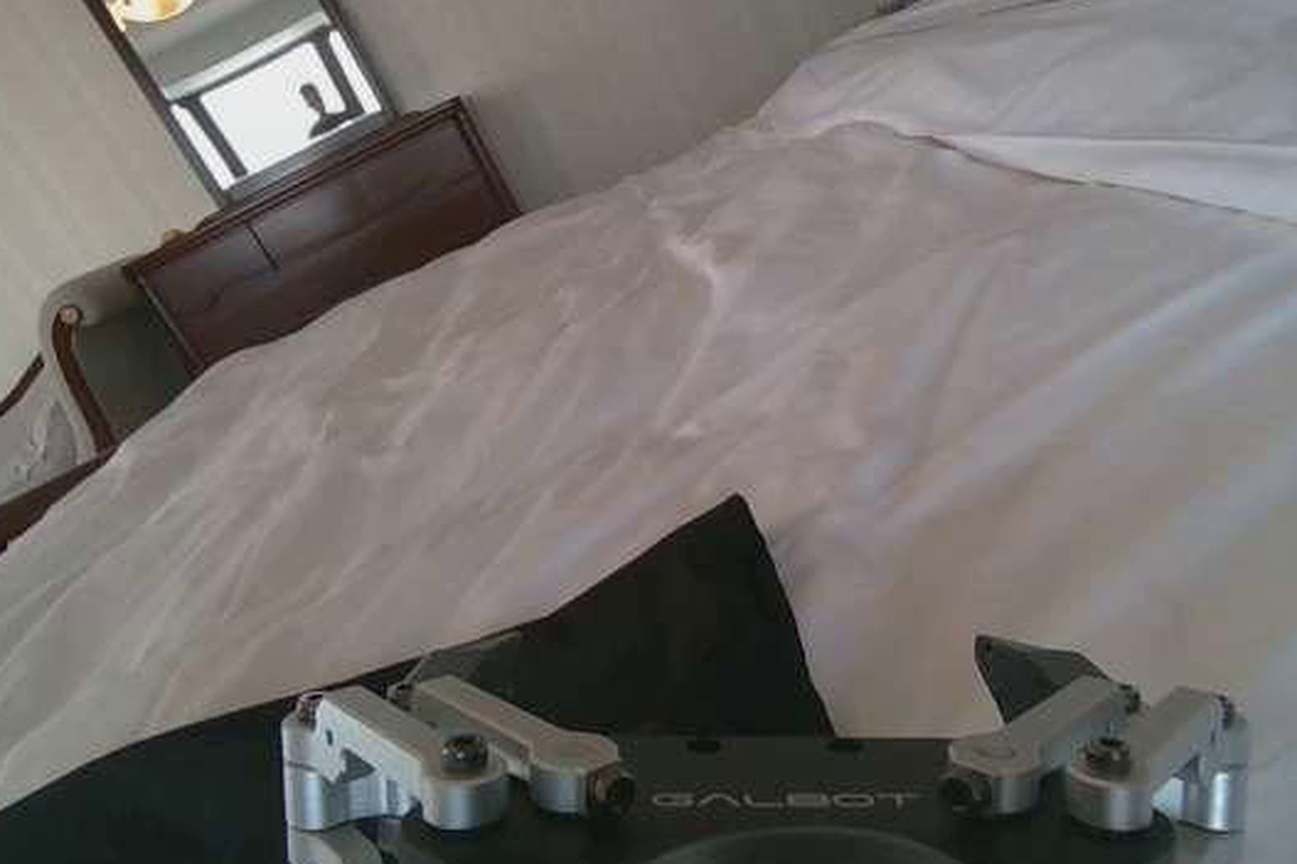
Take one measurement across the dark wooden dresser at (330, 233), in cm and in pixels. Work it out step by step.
True size: about 113.6 cm
Edges: (163, 317), (488, 154)
Apparent size = sqrt((488 - 163)^2 + (317 - 154)^2) = 364 px
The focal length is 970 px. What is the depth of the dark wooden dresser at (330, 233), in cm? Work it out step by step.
Distance from the camera = focal length * true size / apparent size = 970 * 113.6 / 364 = 302.7 cm
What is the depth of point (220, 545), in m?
0.72
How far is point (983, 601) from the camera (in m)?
0.33
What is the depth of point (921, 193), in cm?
70.8
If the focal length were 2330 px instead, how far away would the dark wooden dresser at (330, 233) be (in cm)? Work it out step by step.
Distance from the camera = focal length * true size / apparent size = 2330 * 113.6 / 364 = 727.2 cm
